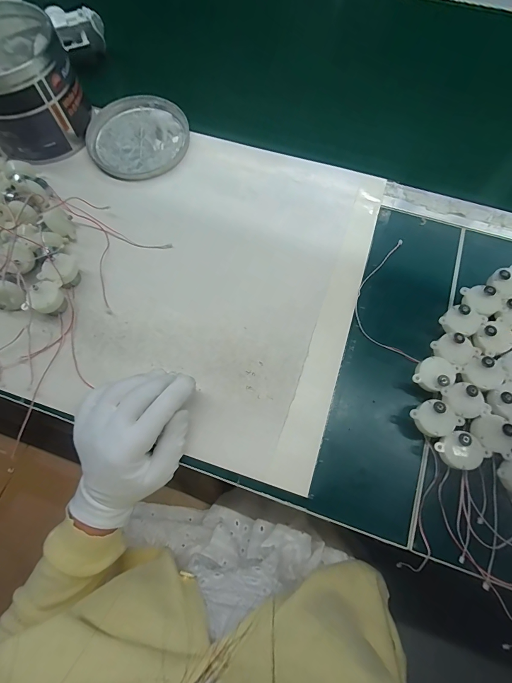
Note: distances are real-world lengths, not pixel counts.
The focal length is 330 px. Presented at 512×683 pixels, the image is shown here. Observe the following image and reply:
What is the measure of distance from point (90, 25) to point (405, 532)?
70.8 centimetres

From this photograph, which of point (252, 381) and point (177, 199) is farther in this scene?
point (177, 199)

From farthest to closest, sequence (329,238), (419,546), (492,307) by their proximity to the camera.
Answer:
(329,238) > (492,307) > (419,546)

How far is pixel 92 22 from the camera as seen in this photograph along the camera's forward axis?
0.45 meters

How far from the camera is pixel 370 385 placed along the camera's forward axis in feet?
1.09

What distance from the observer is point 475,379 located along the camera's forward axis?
30.8 cm

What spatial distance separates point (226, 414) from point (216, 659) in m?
0.17

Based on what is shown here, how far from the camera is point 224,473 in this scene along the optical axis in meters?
0.30

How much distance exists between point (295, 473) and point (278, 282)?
20.0 centimetres

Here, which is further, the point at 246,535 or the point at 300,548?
the point at 246,535

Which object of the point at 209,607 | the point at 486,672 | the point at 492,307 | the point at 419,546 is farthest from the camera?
the point at 486,672

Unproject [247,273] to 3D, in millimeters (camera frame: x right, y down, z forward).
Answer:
(-10, -77, 375)

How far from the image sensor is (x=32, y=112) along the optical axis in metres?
0.38

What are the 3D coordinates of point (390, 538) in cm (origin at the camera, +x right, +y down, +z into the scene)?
(11.7, 17.2, 28.8)

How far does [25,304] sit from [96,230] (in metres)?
0.12

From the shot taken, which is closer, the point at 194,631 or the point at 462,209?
the point at 194,631

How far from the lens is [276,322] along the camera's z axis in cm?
35.6

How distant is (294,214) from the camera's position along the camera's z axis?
39.8cm

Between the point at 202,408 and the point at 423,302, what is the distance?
263 mm

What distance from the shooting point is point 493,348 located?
1.039ft

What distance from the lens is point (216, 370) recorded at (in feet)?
1.10

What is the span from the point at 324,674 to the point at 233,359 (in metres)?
0.24

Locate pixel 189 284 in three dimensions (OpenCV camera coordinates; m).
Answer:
(-0.075, -0.064, 0.372)
